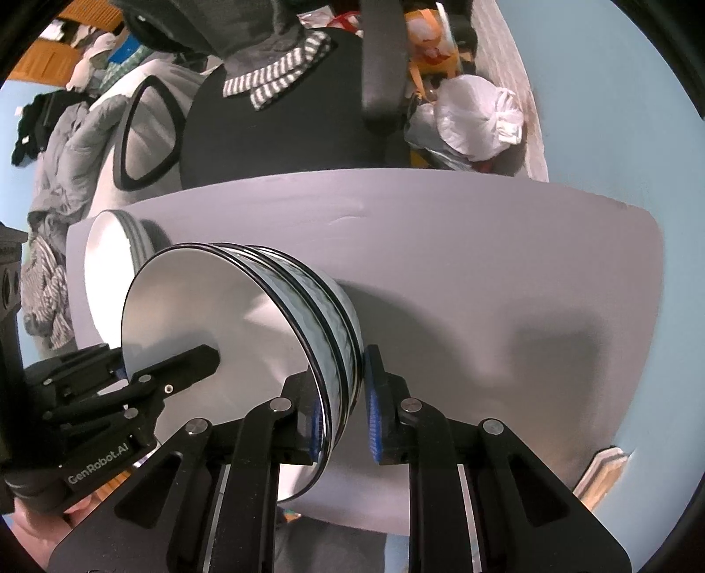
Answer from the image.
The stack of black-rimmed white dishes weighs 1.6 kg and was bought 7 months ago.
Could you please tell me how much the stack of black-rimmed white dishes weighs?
1.6 kg

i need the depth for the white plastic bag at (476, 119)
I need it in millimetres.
414

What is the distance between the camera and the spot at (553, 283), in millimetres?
150

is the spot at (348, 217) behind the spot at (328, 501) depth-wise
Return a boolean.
False

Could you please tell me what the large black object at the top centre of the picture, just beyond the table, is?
A black chair

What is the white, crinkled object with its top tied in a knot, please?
It is a white plastic bag.

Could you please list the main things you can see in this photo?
Stacked white dishes, table, chair, plastic bags, clothes, gripper

